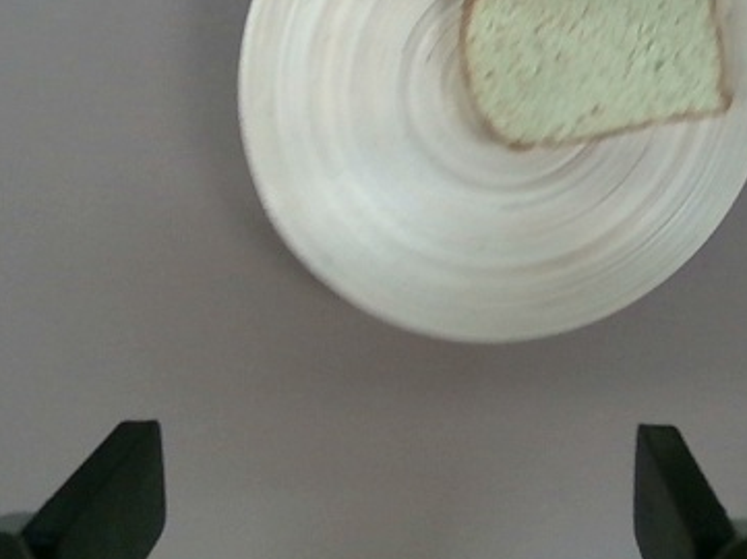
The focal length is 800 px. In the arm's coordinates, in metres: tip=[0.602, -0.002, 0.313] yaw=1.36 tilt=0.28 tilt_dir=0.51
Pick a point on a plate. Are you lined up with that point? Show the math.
Plate: pixel (361, 139)
Where the gripper would land: (327, 126)
Gap right in the picture ≈ 0.018 m
Gap up in the picture ≈ -0.009 m
Picture right, in the arm's axes = (cos(yaw), sin(yaw)) = (cos(1.36), sin(1.36)) = (0.209, 0.978)
Picture up, in the arm's axes = (-sin(yaw), cos(yaw)) = (-0.978, 0.209)
Move = gap right · picture right + gap up · picture up = 0.018 · (0.209, 0.978) + (-0.009) · (-0.978, 0.209) = (0.013, 0.016) m
New position = tip + move = (0.602, -0.002) + (0.013, 0.016) = (0.615, 0.014) m
Distance to move = √(0.013² + 0.016²) = 0.021 m
Lined up (within 0.02 m)? 0.021 ≥ 0.02, so no
